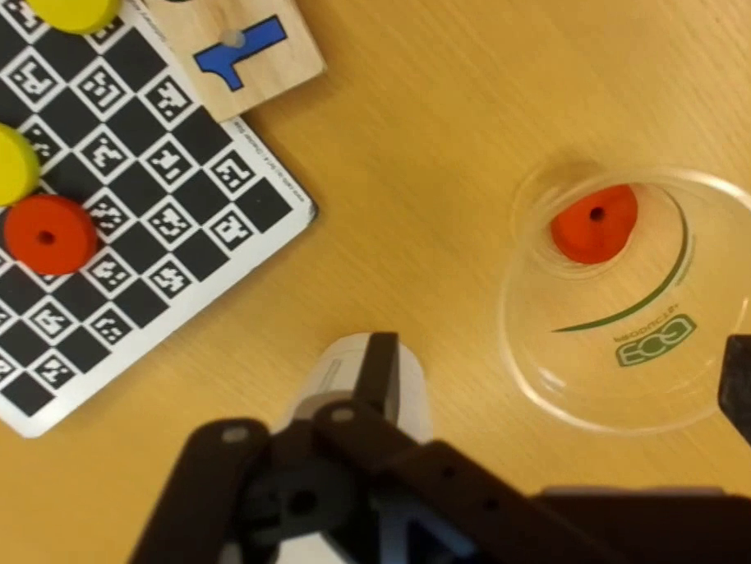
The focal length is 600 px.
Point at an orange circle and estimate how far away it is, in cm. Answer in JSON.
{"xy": [49, 229], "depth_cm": 27.1}
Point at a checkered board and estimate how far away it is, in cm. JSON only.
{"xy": [195, 203], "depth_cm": 28.0}
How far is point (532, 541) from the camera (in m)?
0.075
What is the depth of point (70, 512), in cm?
35.5
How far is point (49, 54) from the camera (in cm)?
25.7
